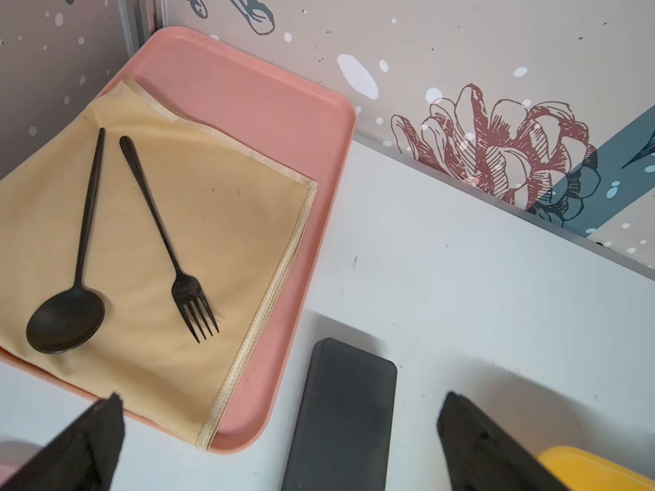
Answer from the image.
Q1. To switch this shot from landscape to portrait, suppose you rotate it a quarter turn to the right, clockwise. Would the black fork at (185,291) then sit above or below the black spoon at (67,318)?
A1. below

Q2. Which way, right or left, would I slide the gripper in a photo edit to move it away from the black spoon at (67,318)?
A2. right

